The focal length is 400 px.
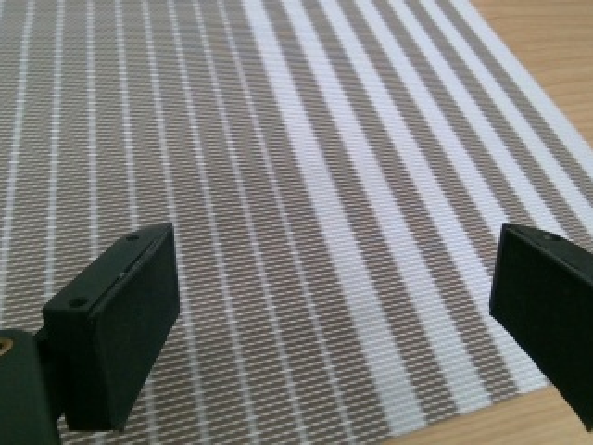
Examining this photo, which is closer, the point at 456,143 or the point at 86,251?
the point at 86,251

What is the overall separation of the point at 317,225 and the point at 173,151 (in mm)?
62

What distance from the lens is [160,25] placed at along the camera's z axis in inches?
7.61

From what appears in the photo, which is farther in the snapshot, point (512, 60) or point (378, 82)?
point (512, 60)

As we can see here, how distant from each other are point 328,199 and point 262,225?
0.028 metres

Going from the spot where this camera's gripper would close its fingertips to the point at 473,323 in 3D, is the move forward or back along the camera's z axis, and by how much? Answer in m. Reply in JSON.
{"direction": "forward", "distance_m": 0.021}

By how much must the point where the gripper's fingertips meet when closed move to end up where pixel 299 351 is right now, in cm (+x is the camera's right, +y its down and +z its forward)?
(-1.0, 3.1, 0.7)

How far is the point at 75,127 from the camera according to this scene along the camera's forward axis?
0.499ft

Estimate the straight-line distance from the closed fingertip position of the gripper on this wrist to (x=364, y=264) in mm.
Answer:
30

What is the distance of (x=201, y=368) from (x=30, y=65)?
144 millimetres

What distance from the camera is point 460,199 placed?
0.164 m

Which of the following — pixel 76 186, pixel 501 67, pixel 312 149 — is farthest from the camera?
pixel 501 67

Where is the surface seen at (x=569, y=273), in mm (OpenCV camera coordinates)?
(49, 9, 72)

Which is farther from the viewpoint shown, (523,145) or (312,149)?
(523,145)

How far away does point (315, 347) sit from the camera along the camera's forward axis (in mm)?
122

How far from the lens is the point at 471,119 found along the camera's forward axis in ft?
0.633

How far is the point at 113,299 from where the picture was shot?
6.7cm

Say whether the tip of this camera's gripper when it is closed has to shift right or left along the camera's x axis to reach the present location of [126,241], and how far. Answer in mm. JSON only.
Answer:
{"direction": "left", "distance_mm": 46}

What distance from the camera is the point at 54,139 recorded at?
0.147m

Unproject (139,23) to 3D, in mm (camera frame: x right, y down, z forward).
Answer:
(-75, -95, 191)

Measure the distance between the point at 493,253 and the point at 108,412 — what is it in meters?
0.138

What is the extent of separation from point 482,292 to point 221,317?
9.1 centimetres

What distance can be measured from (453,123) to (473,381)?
0.118 meters

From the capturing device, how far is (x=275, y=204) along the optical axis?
14.7cm

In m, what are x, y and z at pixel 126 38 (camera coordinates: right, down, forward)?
(-0.078, -0.084, 0.184)

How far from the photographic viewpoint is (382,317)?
0.427 feet

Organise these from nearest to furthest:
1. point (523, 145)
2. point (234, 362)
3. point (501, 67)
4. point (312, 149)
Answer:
point (234, 362) < point (312, 149) < point (523, 145) < point (501, 67)
